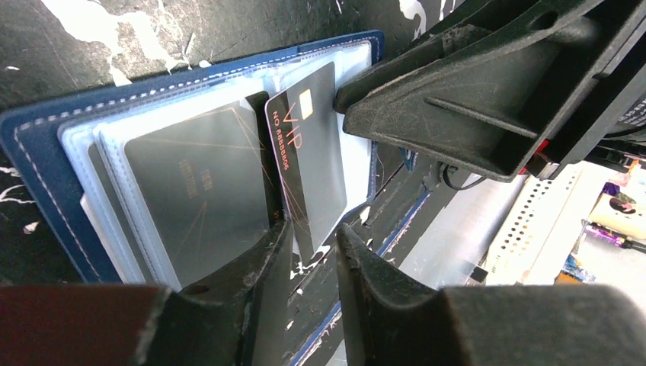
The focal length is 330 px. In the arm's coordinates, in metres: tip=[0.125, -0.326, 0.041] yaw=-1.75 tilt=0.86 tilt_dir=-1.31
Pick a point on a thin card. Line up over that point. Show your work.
Thin card: pixel (302, 116)
Where the gripper would land: (296, 216)
Error right in the picture ≈ 0.009 m
Error up in the picture ≈ 0.046 m
Picture right, in the arm's axes = (cos(yaw), sin(yaw)) = (cos(-1.75), sin(-1.75)) = (-0.178, -0.984)
Picture up, in the arm's axes = (-sin(yaw), cos(yaw)) = (0.984, -0.178)
Move = error right × picture right + error up × picture up = 0.009 × (-0.178, -0.984) + 0.046 × (0.984, -0.178) = (0.044, -0.017) m
New position = tip + move = (0.125, -0.326) + (0.044, -0.017) = (0.169, -0.343) m
Length of the move = √(0.044² + (-0.017)²) = 0.047 m
Lined up before moving (within 0.02 m)? 0.047 ≥ 0.02, so no
